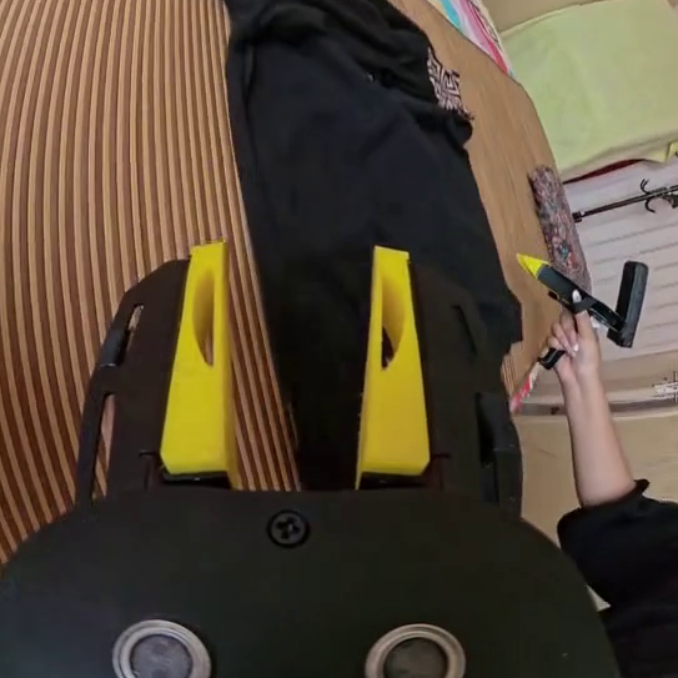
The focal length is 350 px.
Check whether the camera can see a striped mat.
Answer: Yes
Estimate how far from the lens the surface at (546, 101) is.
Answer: 162.3cm
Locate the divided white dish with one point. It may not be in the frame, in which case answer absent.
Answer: absent
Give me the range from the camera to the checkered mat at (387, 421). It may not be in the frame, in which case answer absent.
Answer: absent
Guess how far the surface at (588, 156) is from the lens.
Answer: 161.5cm
